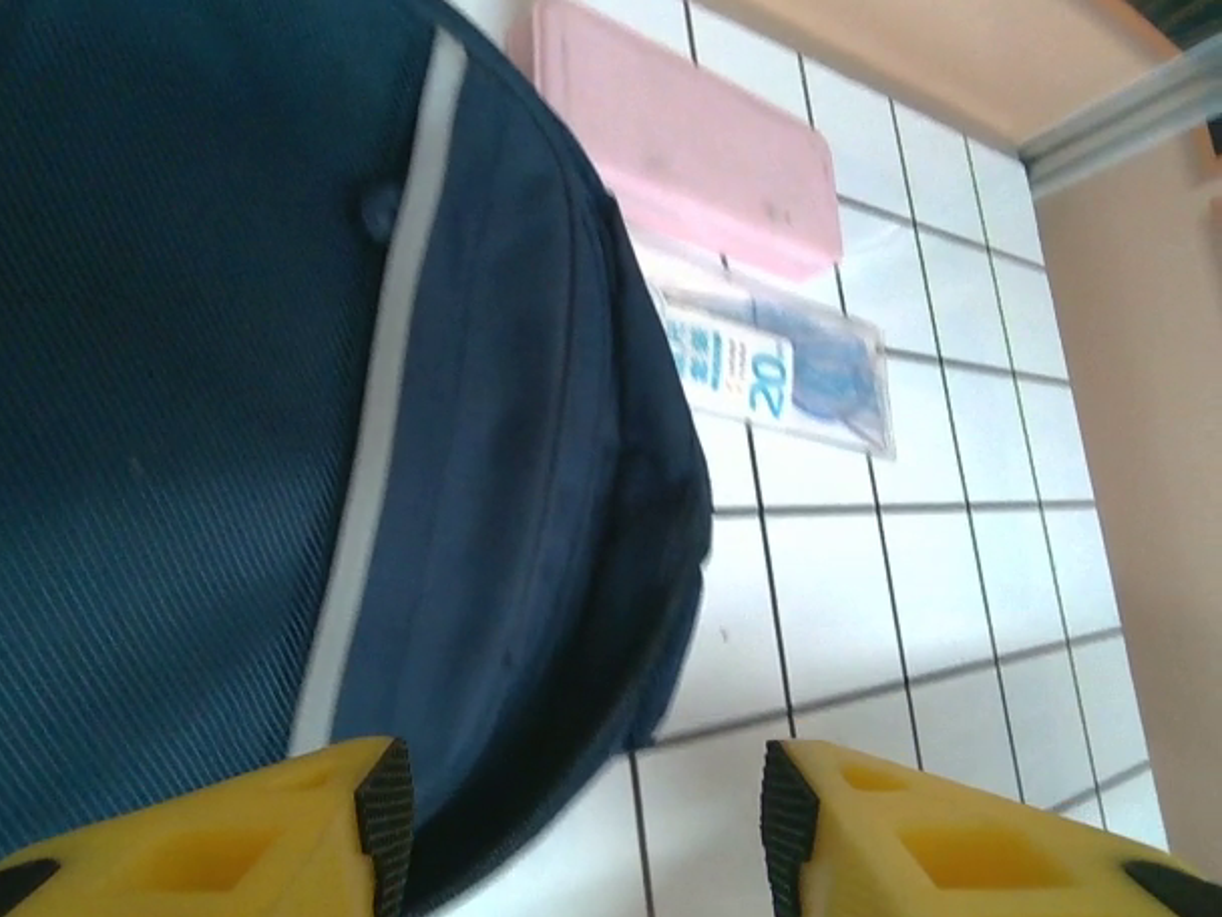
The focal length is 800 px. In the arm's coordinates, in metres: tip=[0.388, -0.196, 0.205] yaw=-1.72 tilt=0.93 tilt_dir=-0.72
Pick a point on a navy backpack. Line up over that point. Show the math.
Navy backpack: at (179, 403)
Spot straight below the gripper: (283, 743)
Offset right in the image ≈ -0.035 m
Offset up in the image ≈ 0.076 m
Image right, in the arm's axes = (cos(yaw), sin(yaw)) = (cos(-1.72), sin(-1.72)) = (-0.149, -0.989)
Image up, in the arm's axes = (-sin(yaw), cos(yaw)) = (0.989, -0.149)
Move = offset right · image right + offset up · image up = -0.035 · (-0.149, -0.989) + 0.076 · (0.989, -0.149) = (0.080, 0.023) m
Goal = tip + move = (0.388, -0.196) + (0.080, 0.023) = (0.468, -0.173) m
Length of the move = √(0.080² + 0.023²) = 0.083 m
Already lined up (within 0.02 m)? 0.083 ≥ 0.02, so no
